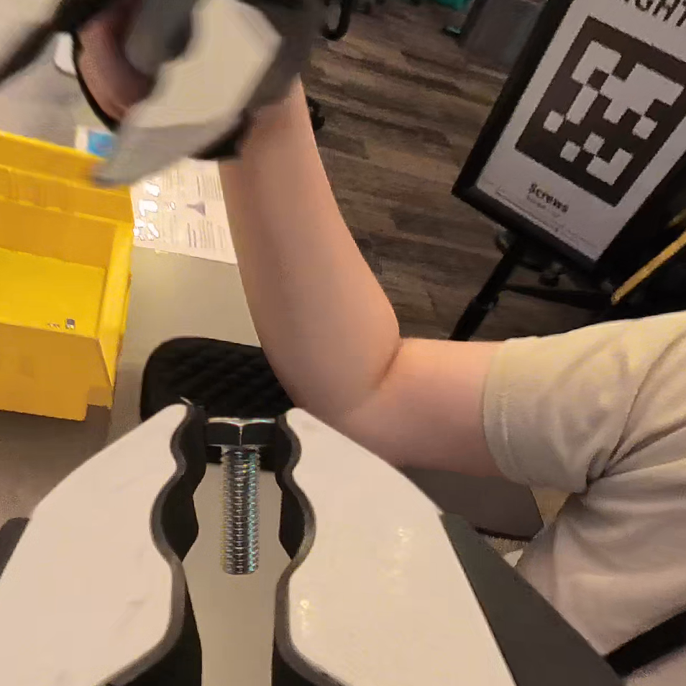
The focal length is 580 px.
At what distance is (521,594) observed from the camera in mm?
80

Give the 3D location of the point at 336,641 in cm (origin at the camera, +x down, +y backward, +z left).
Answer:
(3.8, -6.8, 0.1)

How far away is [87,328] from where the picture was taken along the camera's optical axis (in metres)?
0.48

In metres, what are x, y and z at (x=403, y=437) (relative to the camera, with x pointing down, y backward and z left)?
(0.075, -0.441, -0.043)

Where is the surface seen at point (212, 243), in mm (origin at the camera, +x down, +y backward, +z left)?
(-103, -652, 147)

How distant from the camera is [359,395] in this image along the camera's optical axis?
1.456 ft

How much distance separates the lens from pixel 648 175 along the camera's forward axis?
2.634 feet

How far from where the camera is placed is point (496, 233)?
8.648ft

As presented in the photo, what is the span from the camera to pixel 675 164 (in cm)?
78.5

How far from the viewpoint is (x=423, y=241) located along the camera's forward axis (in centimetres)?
239.1

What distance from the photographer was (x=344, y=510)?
0.305ft

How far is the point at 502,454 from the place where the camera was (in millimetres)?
401
